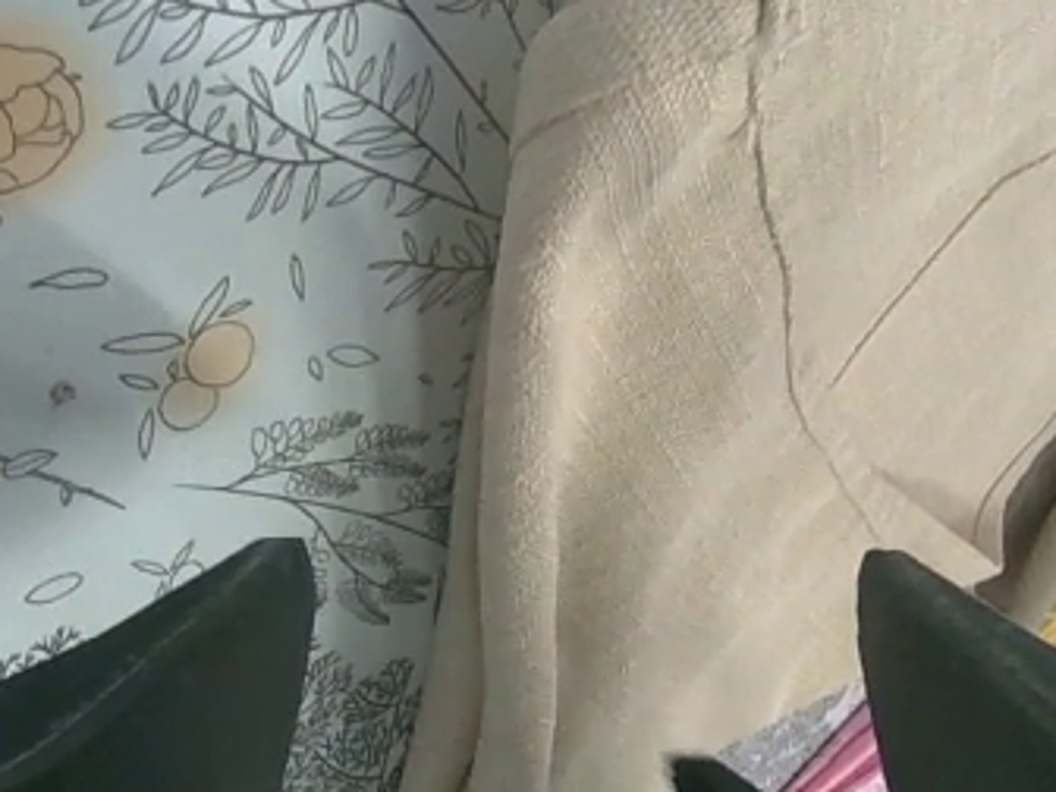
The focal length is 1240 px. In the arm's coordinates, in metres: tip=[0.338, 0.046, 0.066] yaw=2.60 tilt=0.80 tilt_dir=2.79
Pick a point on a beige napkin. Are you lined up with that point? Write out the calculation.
Beige napkin: at (856, 205)
Where the gripper would land if it went straight down: (335, 381)
Error right in the image ≈ 0.097 m
Error up in the image ≈ -0.006 m (measured in the arm's xy plane; from this camera angle, the point appears above the landing spot)
Image right, in the arm's axes = (cos(yaw), sin(yaw)) = (cos(2.60), sin(2.60)) = (-0.857, 0.516)
Image up, in the arm's axes = (-sin(yaw), cos(yaw)) = (-0.516, -0.857)
Move = error right × image right + error up × image up = 0.097 × (-0.857, 0.516) + (-0.006) × (-0.516, -0.857) = (-0.080, 0.055) m
Goal = tip + move = (0.338, 0.046) + (-0.080, 0.055) = (0.258, 0.101) m
Length of the move = √((-0.080)² + 0.055²) = 0.097 m
Lined up (within 0.02 m)? 0.097 ≥ 0.02, so no
